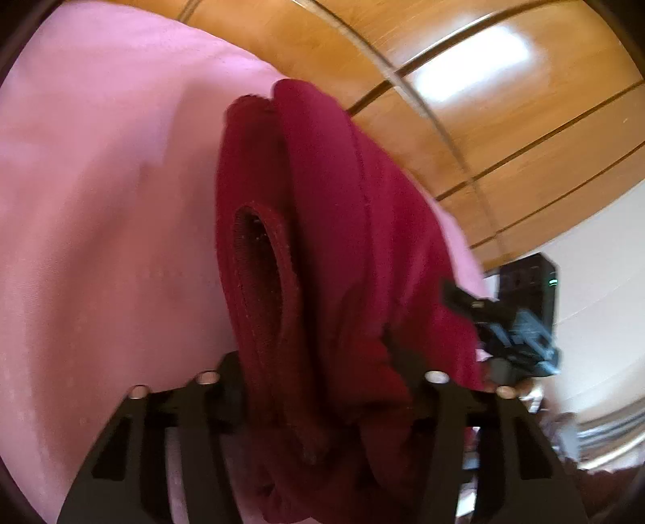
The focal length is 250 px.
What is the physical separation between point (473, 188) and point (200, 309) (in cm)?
82.9

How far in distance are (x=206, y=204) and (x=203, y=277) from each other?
0.046m

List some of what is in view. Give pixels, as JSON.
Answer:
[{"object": "dark red garment", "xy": [323, 226]}, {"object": "pink bed cover", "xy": [101, 202]}]

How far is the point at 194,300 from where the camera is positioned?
0.105 metres

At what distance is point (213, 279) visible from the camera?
0.383 ft

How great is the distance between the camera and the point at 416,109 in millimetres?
445

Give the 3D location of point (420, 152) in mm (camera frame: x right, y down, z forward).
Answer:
(256, -296, 558)

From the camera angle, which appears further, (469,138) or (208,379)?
(469,138)

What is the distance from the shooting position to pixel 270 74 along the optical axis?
0.963 ft

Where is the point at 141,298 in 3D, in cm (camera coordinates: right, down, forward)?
(-7.8, 1.4, 8.7)

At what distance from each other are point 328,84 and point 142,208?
1.491ft

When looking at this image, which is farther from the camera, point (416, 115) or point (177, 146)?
point (416, 115)

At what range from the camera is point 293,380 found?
84mm

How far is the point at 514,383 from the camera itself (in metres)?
0.179

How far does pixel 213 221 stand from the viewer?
0.130m

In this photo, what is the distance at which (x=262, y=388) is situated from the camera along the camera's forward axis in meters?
0.082

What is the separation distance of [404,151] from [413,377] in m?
0.607

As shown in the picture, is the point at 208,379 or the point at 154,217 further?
the point at 154,217
